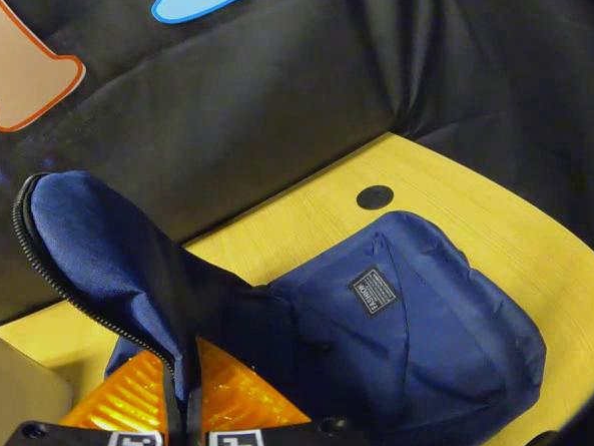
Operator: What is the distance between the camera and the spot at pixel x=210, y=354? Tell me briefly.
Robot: Looks like 12.3 cm.
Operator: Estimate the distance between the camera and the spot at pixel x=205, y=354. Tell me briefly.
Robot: Somewhere near 12.2 cm.
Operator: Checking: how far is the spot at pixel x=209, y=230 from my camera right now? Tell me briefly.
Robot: 50.7 cm or so.
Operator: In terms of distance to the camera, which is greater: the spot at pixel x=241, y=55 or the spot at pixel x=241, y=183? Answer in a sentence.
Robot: The spot at pixel x=241, y=183 is farther.
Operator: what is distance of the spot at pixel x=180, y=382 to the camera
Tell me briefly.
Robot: 9.5 cm from the camera.
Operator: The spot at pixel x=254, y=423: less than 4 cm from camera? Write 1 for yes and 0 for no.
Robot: 0
